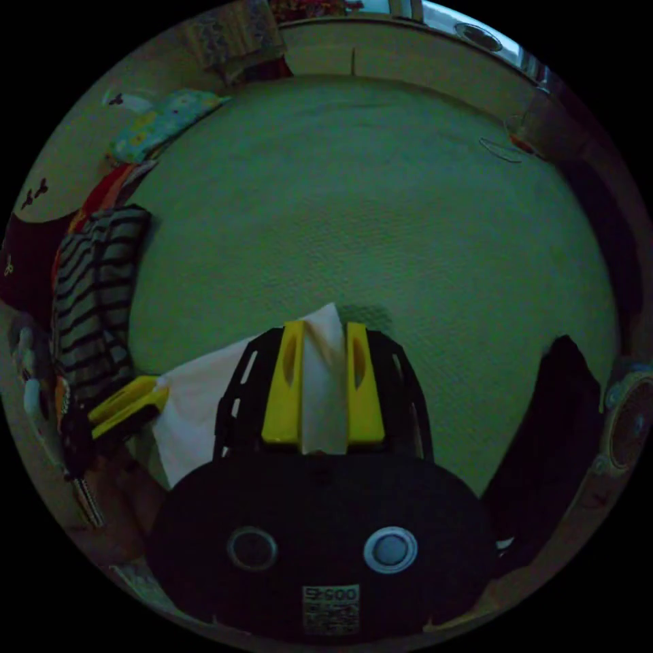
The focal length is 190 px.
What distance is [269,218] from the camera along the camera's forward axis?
18.7 cm

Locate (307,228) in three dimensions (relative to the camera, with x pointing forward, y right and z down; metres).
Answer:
(0.180, -0.022, -0.106)

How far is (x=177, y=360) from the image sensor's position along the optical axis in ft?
0.57

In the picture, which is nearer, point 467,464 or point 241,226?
point 467,464

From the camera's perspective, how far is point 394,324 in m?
0.16

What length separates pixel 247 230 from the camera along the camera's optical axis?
18.8 cm

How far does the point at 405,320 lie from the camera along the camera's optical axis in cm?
15.6

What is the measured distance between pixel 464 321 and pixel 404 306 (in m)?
0.06

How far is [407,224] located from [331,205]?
0.08 metres

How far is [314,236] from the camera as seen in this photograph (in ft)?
0.58

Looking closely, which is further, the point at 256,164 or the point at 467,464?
the point at 256,164

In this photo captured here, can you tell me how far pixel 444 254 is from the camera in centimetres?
16.1

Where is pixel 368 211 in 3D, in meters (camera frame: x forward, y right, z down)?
(0.175, 0.042, -0.126)

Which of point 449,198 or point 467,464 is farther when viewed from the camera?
point 449,198

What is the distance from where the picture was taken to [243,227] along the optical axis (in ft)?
0.62

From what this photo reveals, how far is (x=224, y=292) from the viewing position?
0.588 ft

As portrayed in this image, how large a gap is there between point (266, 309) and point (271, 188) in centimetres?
16.0

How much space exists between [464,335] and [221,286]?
0.24m

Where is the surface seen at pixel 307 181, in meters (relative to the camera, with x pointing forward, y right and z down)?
(0.190, -0.025, -0.182)

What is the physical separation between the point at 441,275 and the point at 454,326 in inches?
1.94

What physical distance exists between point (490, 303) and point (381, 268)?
0.12 m
